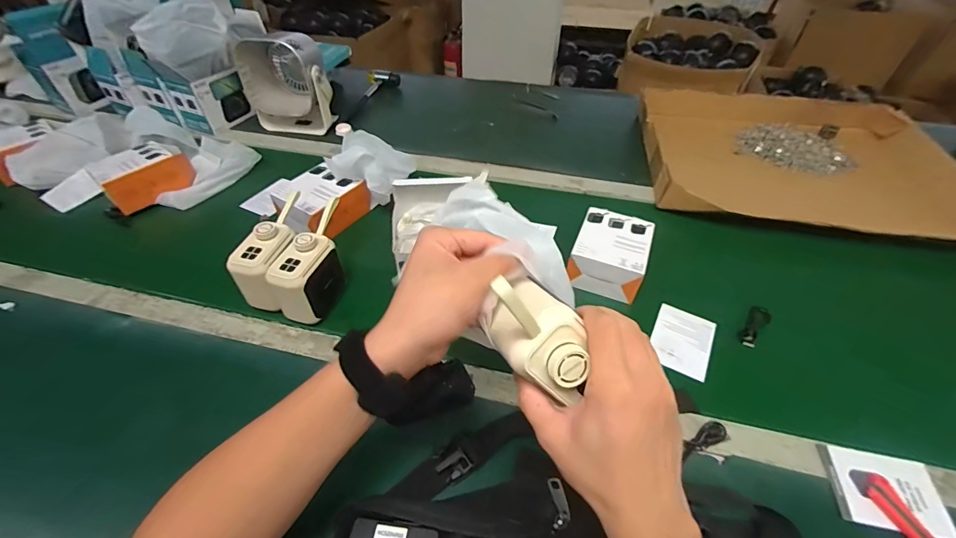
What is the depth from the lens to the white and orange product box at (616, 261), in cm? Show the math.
Edge pixels: (622, 214), (597, 295)
Physical span across the view ≈ 12.3 cm
Span in pixels = √((622 - 597)² + (295 - 214)²) = 85 px
Focal length ≈ 410 px
Distance = focal length × physical span / span in pixels = 410 × 12.3 / 85 = 59.3 cm
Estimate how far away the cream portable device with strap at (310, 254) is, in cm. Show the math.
Edge pixels: (338, 199), (268, 284)
Physical span across the view ≈ 14.6 cm
Span in pixels = √((338 - 268)² + (284 - 199)²) = 110 px
Distance = focal length × physical span / span in pixels = 410 × 14.6 / 110 = 54.4 cm
